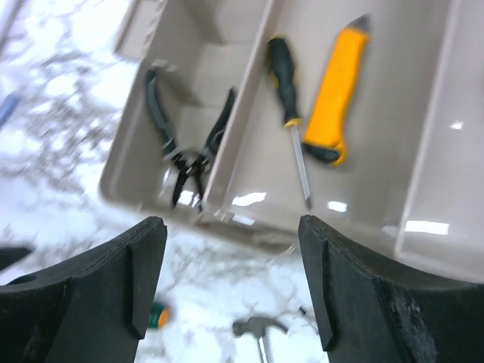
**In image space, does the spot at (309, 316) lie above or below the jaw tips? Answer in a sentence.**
In the photo, the spot at (309, 316) is below the jaw tips.

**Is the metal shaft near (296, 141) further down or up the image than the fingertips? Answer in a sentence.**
The metal shaft near (296, 141) is further up in the image.

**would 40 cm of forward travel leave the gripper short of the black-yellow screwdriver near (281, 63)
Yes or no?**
no

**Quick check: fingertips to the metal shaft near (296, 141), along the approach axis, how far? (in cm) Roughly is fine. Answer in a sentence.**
Only counting the approach direction, the metal shaft near (296, 141) is forward of the fingertip plane by 12 cm.

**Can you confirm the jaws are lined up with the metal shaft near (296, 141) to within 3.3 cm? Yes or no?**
no

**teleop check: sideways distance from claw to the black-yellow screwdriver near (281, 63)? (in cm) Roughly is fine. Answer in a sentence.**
Laterally, the black-yellow screwdriver near (281, 63) lies away from the gripper tips by 4 cm right.

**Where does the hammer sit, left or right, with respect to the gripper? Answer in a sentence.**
The side of the gripper that the hammer is on is the right.

